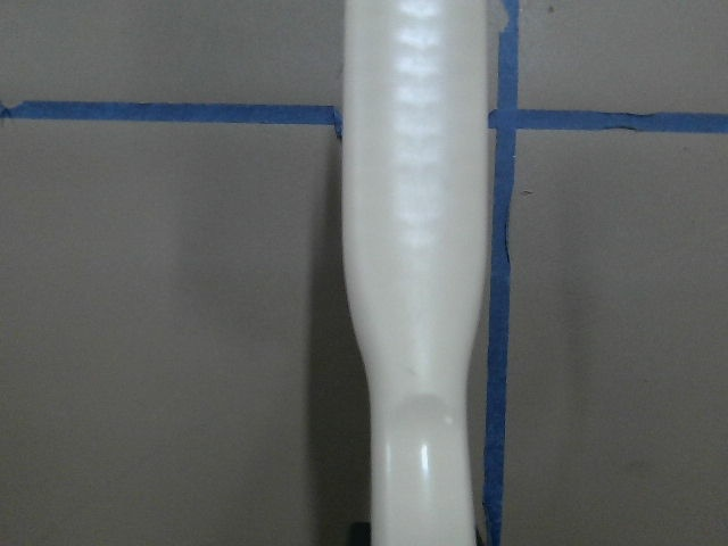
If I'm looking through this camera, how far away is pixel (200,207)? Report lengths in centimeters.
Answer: 27.7 centimeters
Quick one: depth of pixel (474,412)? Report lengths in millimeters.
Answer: 267 millimeters
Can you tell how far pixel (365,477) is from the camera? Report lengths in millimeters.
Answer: 268 millimeters
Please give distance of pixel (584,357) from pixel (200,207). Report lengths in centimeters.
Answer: 21.2 centimeters
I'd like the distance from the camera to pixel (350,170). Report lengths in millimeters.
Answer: 125 millimeters
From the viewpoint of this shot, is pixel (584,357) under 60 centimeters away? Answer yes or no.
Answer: Yes
